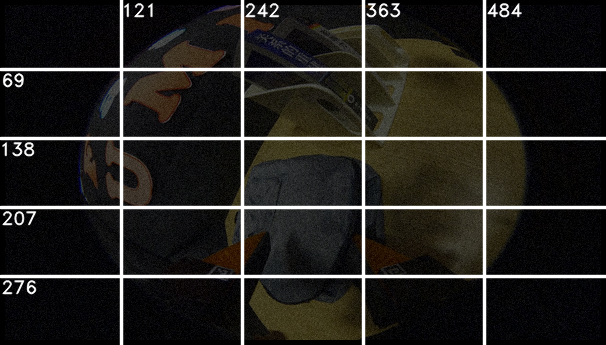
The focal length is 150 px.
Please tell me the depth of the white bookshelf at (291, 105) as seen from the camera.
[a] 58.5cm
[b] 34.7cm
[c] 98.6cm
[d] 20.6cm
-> d
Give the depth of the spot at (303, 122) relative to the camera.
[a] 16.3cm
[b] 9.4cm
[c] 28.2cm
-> c
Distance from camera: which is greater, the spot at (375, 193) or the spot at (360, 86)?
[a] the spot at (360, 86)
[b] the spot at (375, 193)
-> a
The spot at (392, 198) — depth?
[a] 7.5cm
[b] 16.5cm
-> b
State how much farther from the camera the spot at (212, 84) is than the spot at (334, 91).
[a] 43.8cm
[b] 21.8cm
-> b
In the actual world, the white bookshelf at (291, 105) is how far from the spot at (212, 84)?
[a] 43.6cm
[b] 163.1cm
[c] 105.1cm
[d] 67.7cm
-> a
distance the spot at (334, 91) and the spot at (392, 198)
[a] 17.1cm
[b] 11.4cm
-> a
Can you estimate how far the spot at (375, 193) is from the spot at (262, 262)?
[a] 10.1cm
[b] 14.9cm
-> b
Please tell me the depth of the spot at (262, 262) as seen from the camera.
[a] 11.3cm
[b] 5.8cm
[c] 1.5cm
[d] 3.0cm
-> a
